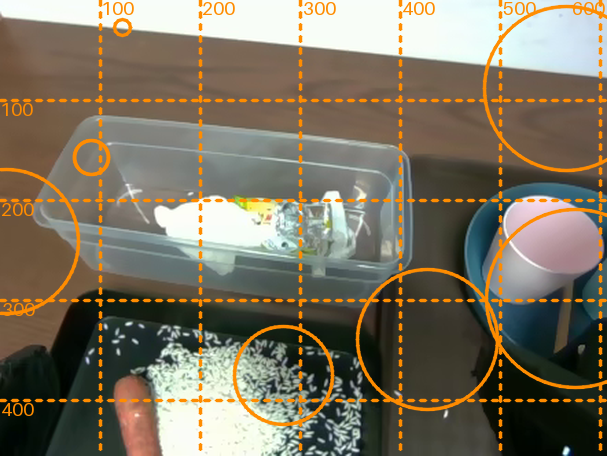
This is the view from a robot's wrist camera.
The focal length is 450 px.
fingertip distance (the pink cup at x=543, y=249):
360mm.
